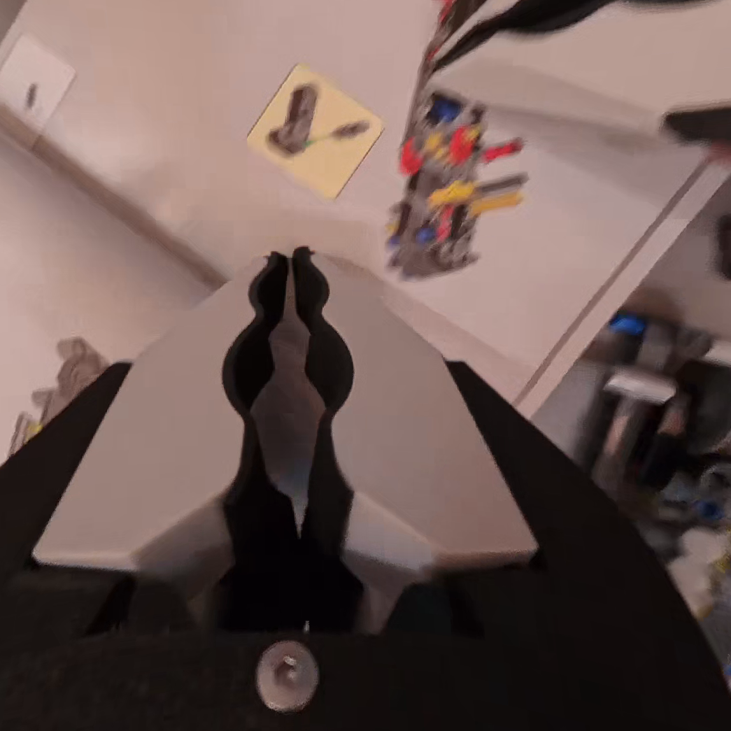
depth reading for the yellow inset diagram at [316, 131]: 14 cm
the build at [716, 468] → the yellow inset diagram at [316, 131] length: 14 cm
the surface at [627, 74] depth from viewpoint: 10 cm
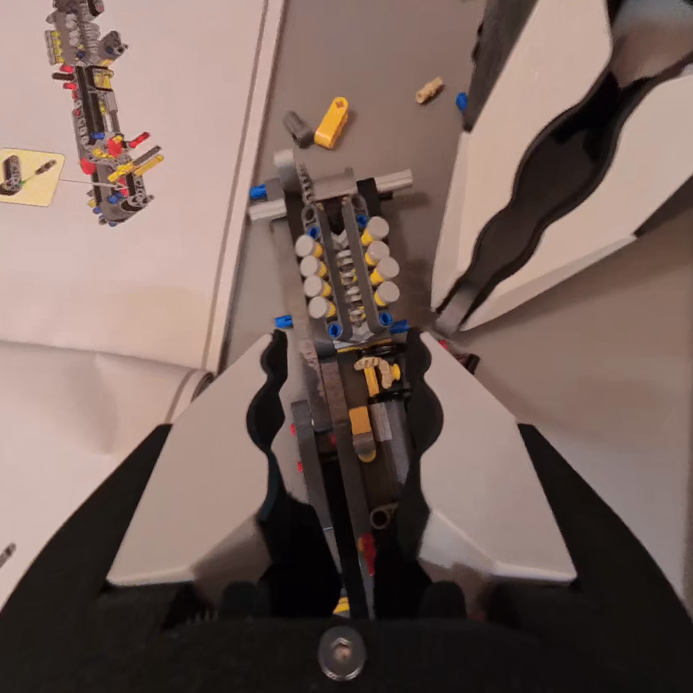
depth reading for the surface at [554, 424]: 17 cm
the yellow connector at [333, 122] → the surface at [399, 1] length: 8 cm
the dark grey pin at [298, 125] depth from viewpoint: 20 cm
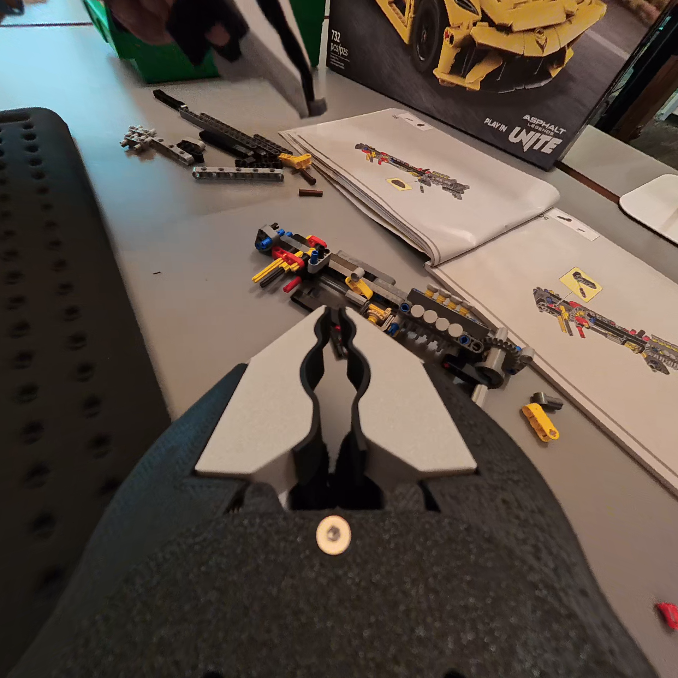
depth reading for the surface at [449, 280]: 24 cm
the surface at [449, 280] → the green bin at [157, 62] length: 46 cm
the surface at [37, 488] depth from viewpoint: 12 cm
